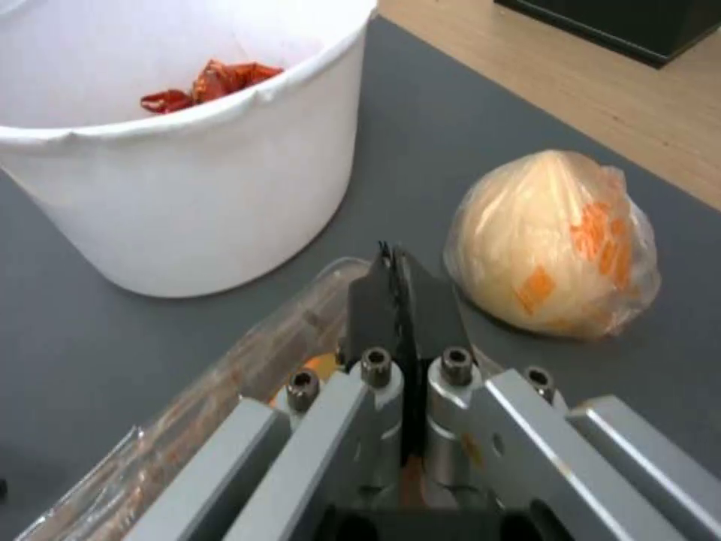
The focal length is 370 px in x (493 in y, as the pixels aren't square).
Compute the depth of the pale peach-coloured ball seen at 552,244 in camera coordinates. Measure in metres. 0.160 metres
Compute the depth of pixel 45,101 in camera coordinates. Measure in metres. 0.233 metres
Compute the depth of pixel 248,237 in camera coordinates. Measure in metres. 0.197 metres
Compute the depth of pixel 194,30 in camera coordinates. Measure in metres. 0.300 metres
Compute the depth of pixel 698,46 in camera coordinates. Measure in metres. 0.361 metres
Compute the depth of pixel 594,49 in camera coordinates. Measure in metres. 0.360 metres
